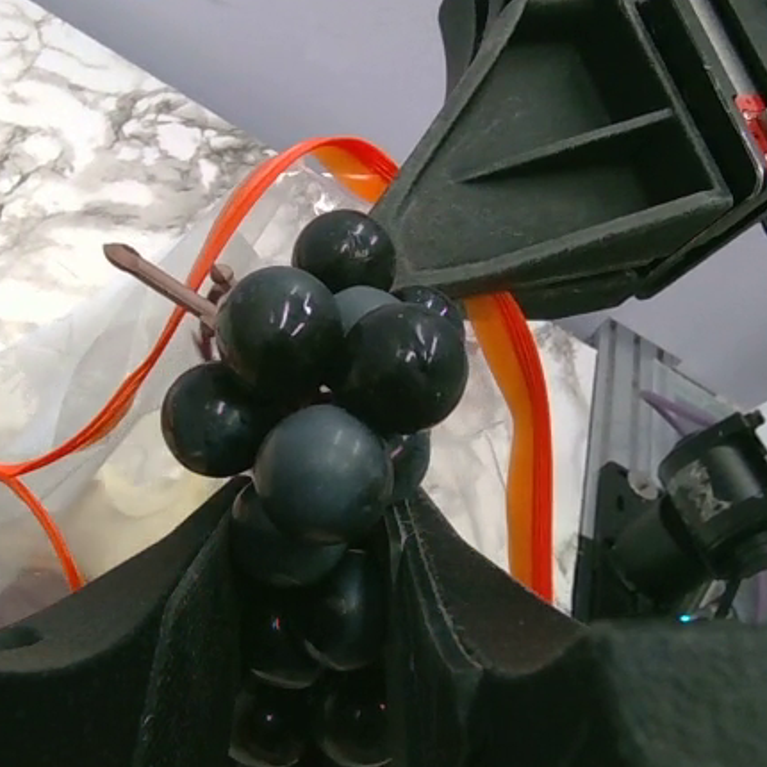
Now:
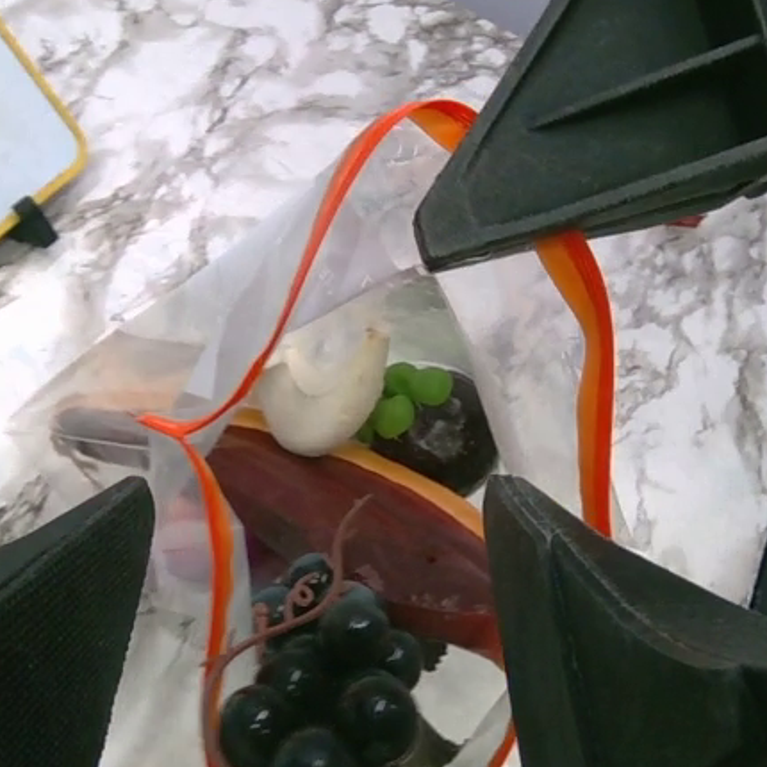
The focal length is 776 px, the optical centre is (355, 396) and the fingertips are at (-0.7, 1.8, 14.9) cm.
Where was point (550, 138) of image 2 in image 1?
[478, 192]
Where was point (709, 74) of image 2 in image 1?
[621, 143]
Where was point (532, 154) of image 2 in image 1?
[462, 205]
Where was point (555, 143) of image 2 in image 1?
[484, 197]
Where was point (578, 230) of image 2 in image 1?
[509, 291]
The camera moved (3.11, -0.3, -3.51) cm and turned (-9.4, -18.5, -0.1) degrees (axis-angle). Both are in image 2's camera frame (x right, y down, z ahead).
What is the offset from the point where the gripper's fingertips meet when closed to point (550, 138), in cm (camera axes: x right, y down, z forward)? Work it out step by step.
In image 1: (478, 192)
Lens distortion: small
Corrected for the turn = (478, 192) rotated by (9.4, 18.5, 0.1) degrees = (778, 14)
Shift in x = 778 - 550 = 228 px
Pixels from centre = 778 - 355 = 423 px
Depth = (focal length * move right - pixels from centre * move ahead) / shift = (776 * 3.11 - 423 * (-3.51)) / 228 = (2413.36 - (-1484.73)) / 228 = 3898.09 / 228 = 17.1 cm
Right of the camera = (x - centre x) * depth / focal length = (550 - 355) * 17.1 / 776 = 4.3 cm
Down from the camera = (y - centre y) * depth / focal length = (138 - 396) * 17.1 / 776 = -5.7 cm
From the fingertips = (right, down, depth) - fingertips = (4.3, -5.7, 17.1) - (-0.7, 1.8, 14.9) = (5.0, -7.5, 2.2) cm
Would closing now pinch that exact spot? no
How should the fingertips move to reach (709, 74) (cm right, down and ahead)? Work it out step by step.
In image 1: (621, 143)
Lens distortion: small
Corrected for the turn = (621, 143) rotated by (9.4, 18.5, 0.1) degrees = (989, -77)
Shift in x = 989 - 709 = 280 px
Pixels from centre = 989 - 355 = 634 px
Depth = (focal length * move right - pixels from centre * move ahead) / shift = (776 * 3.11 - 634 * (-3.51)) / 280 = (2413.36 - (-2225.34)) / 280 = 4638.7 / 280 = 16.6 cm
Right of the camera ~ 7.7 cm
Down from the camera ~ -7.0 cm
From the fingertips = (right, down, depth) - fingertips = (7.7, -7.0, 16.6) - (-0.7, 1.8, 14.9) = (8.4, -8.8, 1.7) cm
Would closing now pinch that exact spot? no
